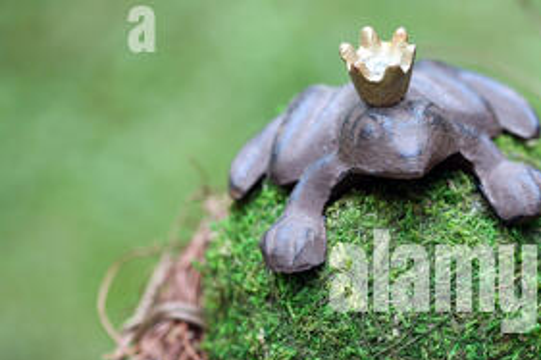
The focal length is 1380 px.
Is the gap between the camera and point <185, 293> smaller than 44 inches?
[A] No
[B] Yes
B
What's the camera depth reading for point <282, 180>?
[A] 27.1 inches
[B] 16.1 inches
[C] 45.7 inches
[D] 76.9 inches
B
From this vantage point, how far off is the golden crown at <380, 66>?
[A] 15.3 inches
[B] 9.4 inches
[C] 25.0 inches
A
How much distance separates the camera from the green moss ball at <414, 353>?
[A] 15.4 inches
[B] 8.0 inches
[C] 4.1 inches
A
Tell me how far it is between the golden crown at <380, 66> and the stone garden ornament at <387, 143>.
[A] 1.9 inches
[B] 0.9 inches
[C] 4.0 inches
B
